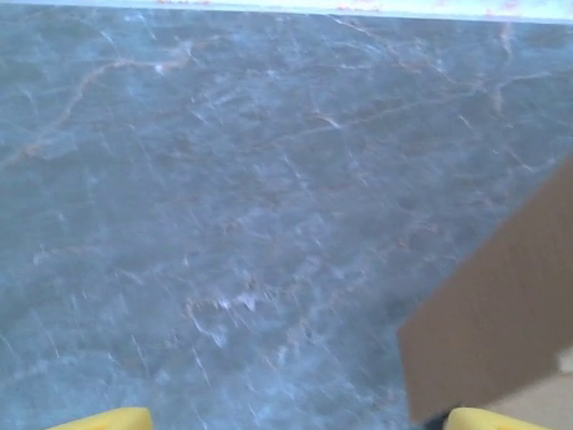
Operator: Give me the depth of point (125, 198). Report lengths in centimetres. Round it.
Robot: Roughly 27 centimetres.
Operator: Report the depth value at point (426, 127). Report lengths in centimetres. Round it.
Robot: Roughly 34 centimetres.
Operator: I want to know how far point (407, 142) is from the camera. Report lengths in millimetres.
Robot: Roughly 334 millimetres.
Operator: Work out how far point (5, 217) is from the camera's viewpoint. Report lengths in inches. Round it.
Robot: Roughly 10 inches.
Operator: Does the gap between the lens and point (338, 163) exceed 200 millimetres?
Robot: Yes.
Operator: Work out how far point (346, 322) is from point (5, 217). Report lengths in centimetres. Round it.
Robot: Roughly 19 centimetres.
